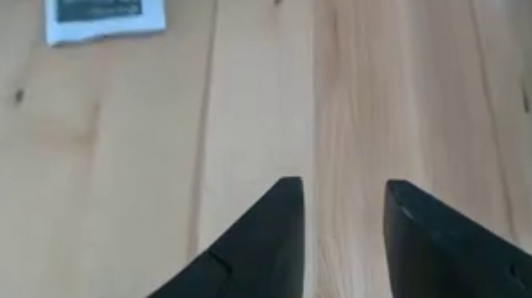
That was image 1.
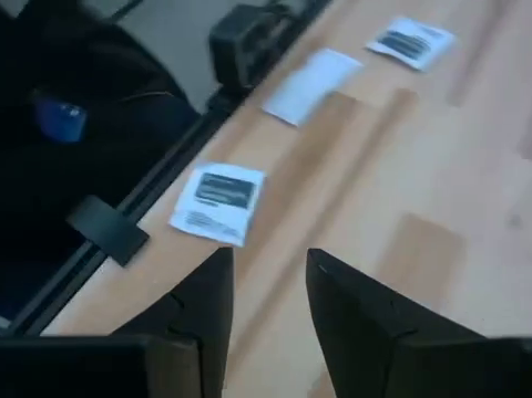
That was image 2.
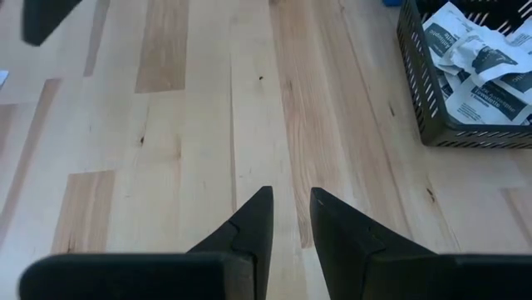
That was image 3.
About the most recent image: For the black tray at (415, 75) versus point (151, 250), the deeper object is the black tray at (415, 75).
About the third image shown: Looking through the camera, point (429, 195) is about 7.7 inches away.
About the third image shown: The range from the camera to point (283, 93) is 9.4 inches.
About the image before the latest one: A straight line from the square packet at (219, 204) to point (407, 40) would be 8.5 inches long.
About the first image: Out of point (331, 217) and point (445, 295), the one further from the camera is point (331, 217).
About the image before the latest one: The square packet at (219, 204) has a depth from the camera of 9.4 inches.
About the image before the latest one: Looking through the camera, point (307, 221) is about 9.0 inches away.
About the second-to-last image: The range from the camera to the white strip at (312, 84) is 11.5 inches.
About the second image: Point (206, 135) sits 10.7 inches from the camera.
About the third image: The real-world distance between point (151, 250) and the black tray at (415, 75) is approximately 9.4 inches.
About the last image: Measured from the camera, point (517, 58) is 8.0 inches away.
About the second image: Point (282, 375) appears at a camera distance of 7.2 inches.
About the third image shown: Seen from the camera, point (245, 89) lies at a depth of 9.5 inches.
